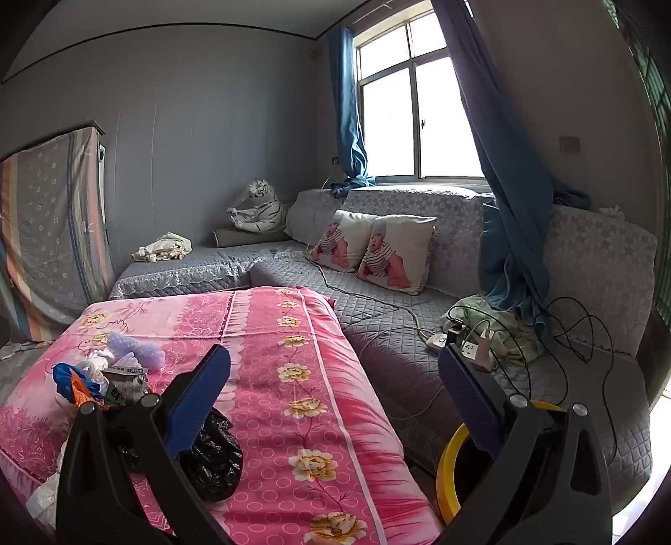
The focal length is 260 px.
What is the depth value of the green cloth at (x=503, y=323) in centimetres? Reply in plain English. 62.6 cm or so.
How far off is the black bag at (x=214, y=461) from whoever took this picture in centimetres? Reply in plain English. About 17.8 cm.
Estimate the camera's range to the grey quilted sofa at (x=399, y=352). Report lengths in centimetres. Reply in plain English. Estimated at 65.0 cm.
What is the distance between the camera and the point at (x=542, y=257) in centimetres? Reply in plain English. I'd say 71.7 cm.
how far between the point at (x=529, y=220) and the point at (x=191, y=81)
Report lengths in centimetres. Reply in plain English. About 295.7 cm, straight-line.
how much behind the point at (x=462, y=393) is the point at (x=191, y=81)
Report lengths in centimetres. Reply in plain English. 167.7 cm.
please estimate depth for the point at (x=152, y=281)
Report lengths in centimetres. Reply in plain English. Its depth is about 128.3 cm.
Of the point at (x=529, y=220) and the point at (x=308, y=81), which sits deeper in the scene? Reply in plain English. I'd go with the point at (x=308, y=81).
